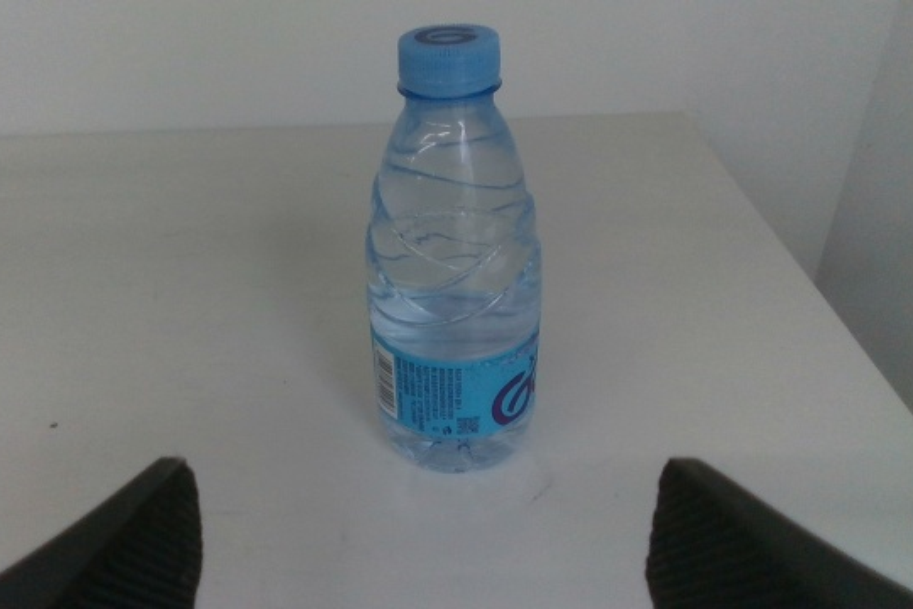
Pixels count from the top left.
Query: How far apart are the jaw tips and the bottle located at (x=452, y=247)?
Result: about 5.5 in
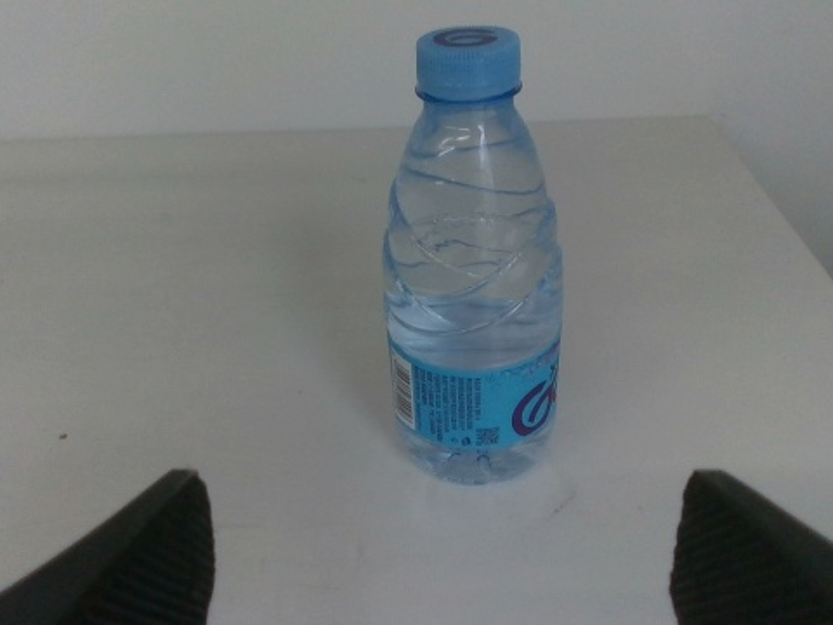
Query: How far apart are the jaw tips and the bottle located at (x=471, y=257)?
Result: about 5.6 in
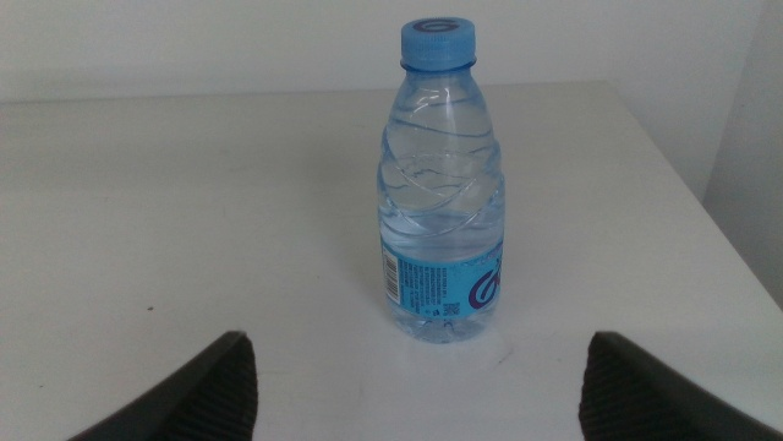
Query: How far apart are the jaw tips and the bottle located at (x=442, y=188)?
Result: about 5.5 in
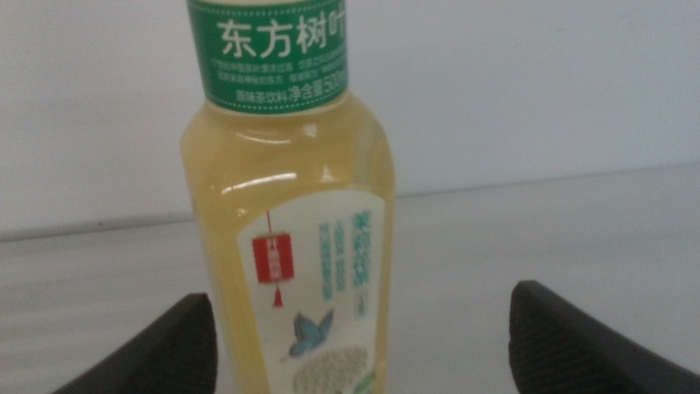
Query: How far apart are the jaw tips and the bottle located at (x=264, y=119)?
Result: about 5.8 in
